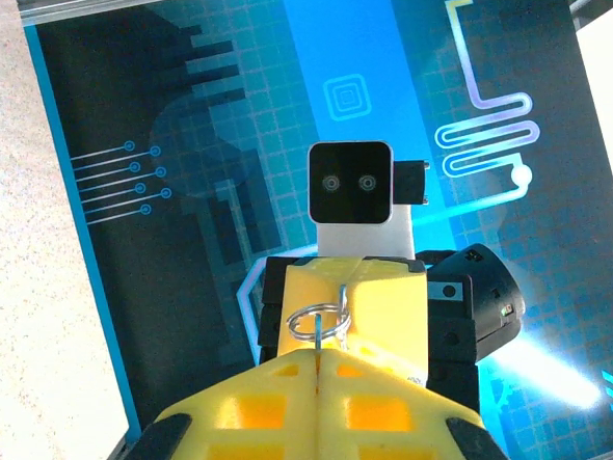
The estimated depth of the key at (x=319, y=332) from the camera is 11.3 centimetres.
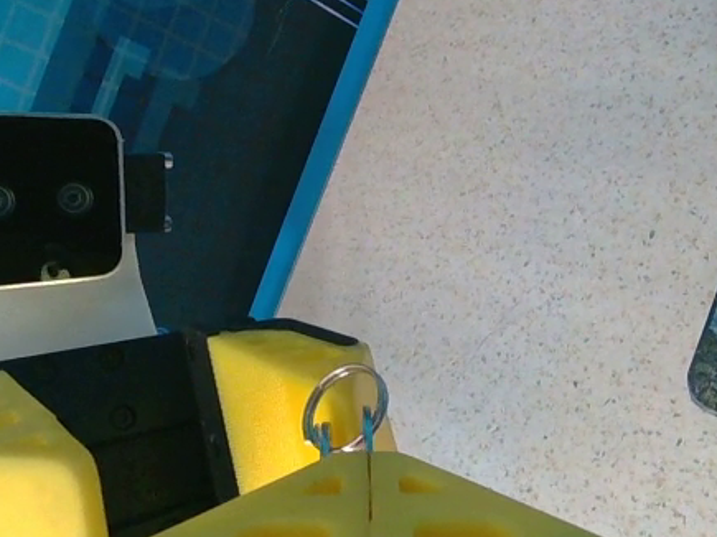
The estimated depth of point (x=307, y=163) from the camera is 79.1 centimetres.
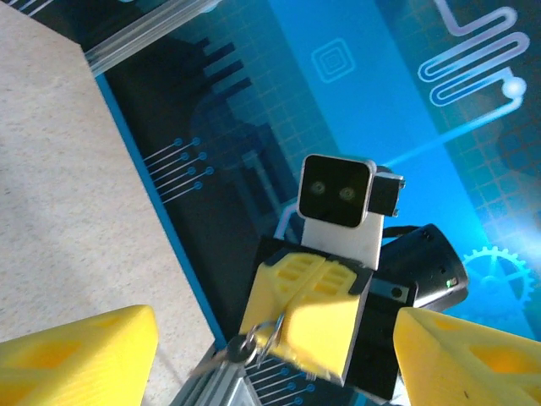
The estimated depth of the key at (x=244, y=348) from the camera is 12.7 centimetres.
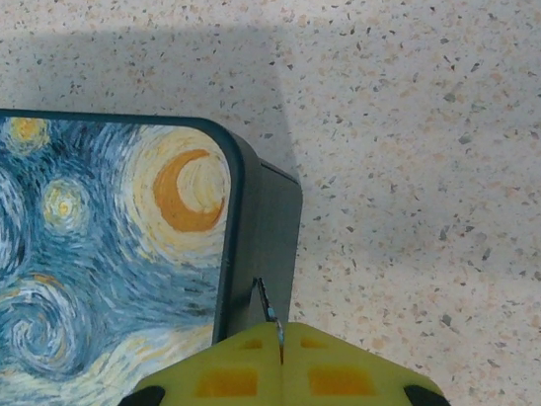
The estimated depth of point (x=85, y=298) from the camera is 9.9 centimetres.
